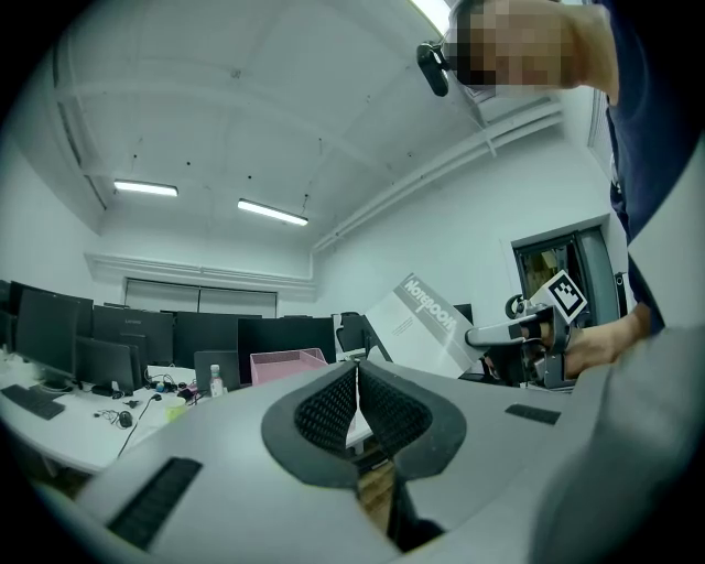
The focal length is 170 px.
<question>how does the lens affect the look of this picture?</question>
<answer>it's a fisheye view with curved lines and dark, rounded corners.</answer>
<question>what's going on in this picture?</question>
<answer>a person in a dark blue top is using a hand-held gripper to hold a white and grey notebook in an office with desks and monitors.</answer>
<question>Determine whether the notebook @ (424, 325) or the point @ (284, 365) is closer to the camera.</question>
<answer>The notebook</answer>
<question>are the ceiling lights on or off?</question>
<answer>they're on</answer>
